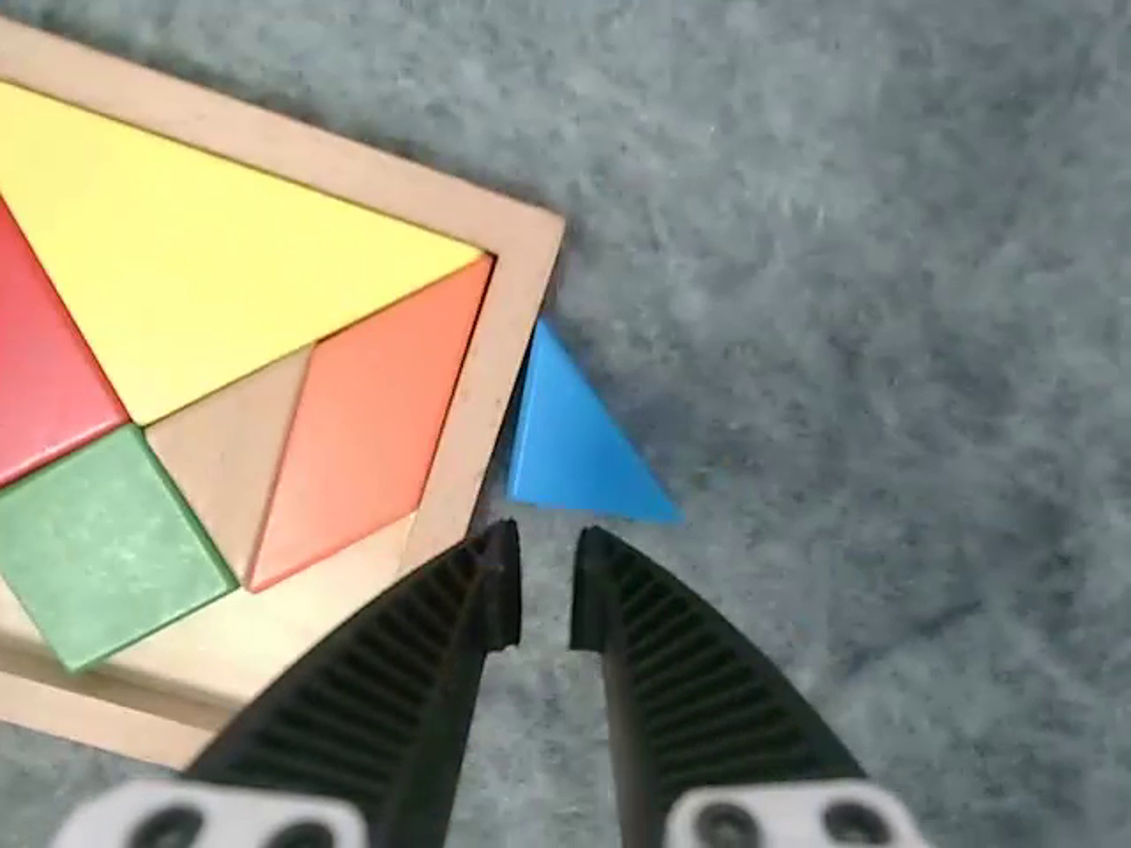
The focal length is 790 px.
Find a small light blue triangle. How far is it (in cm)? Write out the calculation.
Location: (566, 453)
Edges: (507, 490), (611, 417)
Apparent size = sqrt((611 - 507)^2 + (490 - 417)^2) = 127 px
Physical size ≈ 2.4 cm
Distance from the camera = focal length * physical size / apparent size = 790 * 2.4 / 127 = 14.9 cm
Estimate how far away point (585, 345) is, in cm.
15.5
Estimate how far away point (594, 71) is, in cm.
14.8
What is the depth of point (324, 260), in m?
0.140
